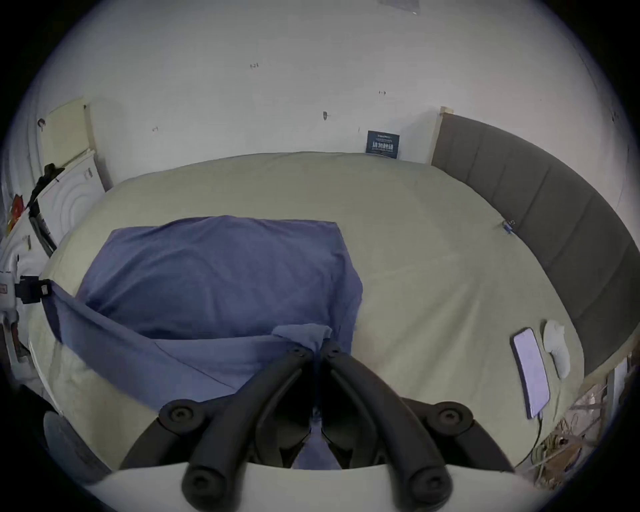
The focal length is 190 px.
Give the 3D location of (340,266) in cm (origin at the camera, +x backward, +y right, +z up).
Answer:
(-24.6, 2.7, -1.4)

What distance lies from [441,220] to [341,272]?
0.32 m

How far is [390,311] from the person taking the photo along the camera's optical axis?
0.775ft

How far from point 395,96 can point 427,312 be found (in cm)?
97.1

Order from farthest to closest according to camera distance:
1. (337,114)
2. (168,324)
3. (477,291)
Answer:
(337,114) > (477,291) > (168,324)

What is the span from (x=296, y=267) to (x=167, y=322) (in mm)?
184

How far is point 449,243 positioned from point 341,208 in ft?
0.81

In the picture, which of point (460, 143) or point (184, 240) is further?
point (460, 143)

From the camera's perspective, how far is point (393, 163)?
2.376 feet

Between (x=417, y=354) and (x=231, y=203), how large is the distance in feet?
1.58

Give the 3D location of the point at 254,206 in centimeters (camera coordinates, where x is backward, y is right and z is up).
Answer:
(-41.3, -15.3, 11.6)

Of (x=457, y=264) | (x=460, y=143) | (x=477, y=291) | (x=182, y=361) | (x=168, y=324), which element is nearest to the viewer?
(x=182, y=361)

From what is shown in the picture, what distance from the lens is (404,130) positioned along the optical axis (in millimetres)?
773

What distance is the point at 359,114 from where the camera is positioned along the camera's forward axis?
0.73 metres

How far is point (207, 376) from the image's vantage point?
14.4 cm

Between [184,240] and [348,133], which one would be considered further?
[348,133]

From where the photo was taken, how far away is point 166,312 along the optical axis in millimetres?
180

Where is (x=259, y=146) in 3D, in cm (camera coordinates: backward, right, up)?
(-82.1, -30.4, 55.1)

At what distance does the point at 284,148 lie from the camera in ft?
2.76

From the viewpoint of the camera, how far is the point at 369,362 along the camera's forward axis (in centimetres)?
19.0

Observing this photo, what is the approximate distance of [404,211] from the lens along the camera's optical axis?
0.41 m

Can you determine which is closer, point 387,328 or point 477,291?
point 387,328

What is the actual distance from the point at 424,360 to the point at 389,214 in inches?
12.29
